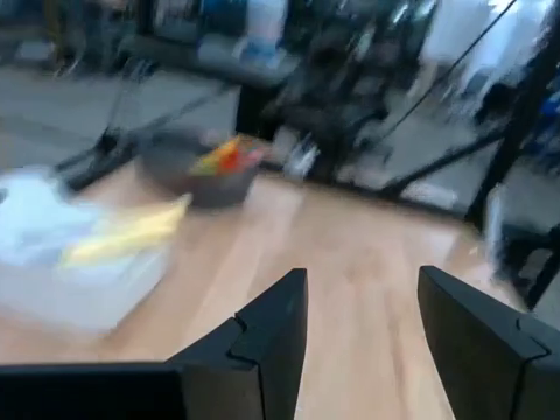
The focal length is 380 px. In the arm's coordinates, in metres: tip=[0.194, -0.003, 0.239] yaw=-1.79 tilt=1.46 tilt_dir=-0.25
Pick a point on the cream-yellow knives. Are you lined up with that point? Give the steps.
Cream-yellow knives: at (125, 235)
Where the gripper would land, going straight down: below the picture
Offset right in the picture ≈ -0.183 m
Offset up in the picture ≈ 0.258 m
Picture right, in the arm's axes = (cos(yaw), sin(yaw)) = (cos(-1.79), sin(-1.79)) = (-0.217, -0.976)
Picture up, in the arm's axes = (-sin(yaw), cos(yaw)) = (0.976, -0.217)
Move = offset right · picture right + offset up · picture up = -0.183 · (-0.217, -0.976) + 0.258 · (0.976, -0.217) = (0.292, 0.123) m
Target = tip + move = (0.194, -0.003) + (0.292, 0.123) = (0.486, 0.120) m
Distance to move = √(0.292² + 0.123²) = 0.317 m
Lined up (within 0.02 m)? 0.317 ≥ 0.02, so no
